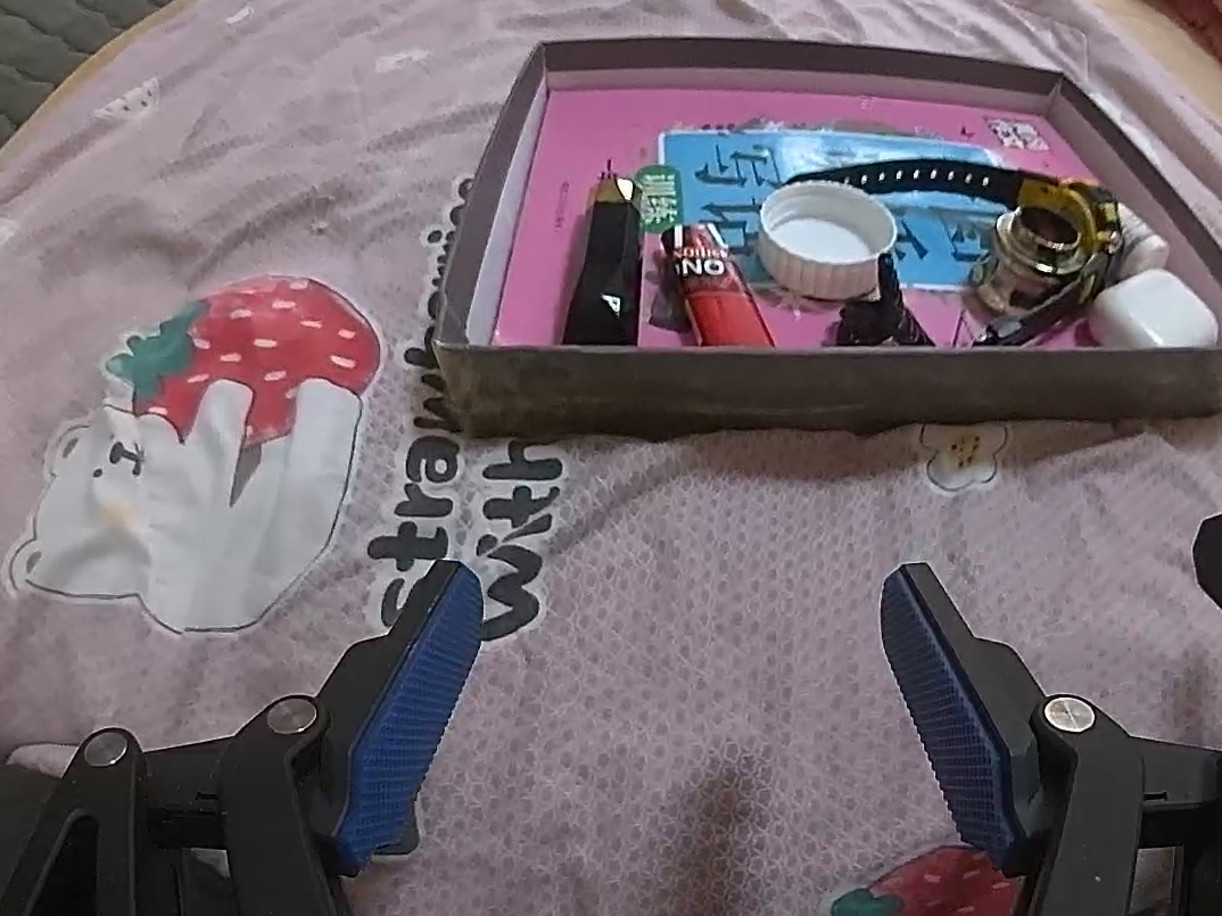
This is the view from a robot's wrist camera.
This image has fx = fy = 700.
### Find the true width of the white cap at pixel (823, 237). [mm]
49

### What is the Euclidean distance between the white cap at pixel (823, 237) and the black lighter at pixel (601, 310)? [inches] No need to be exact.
4

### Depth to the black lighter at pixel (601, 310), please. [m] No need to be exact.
0.22

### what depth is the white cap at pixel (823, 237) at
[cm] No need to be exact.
25

